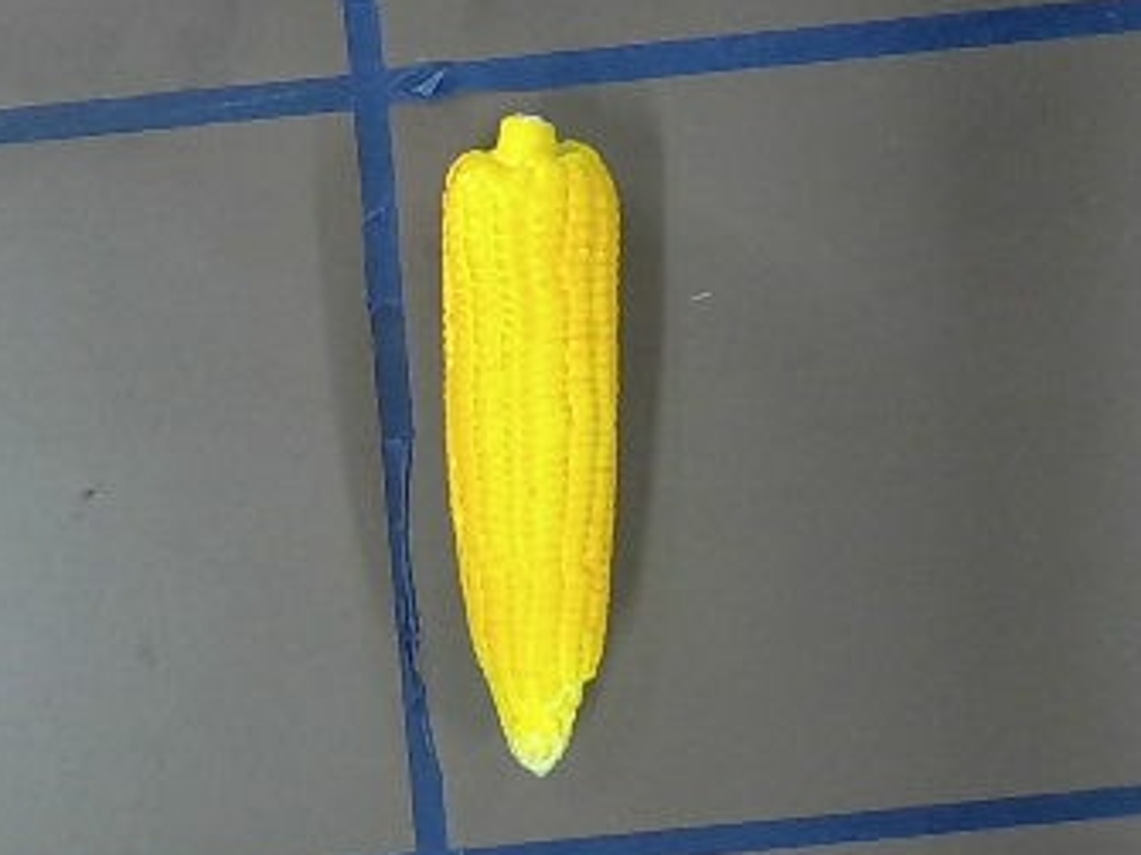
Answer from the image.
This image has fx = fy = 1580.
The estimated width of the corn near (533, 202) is 4.5 cm.
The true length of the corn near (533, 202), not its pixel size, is 18.8 cm.
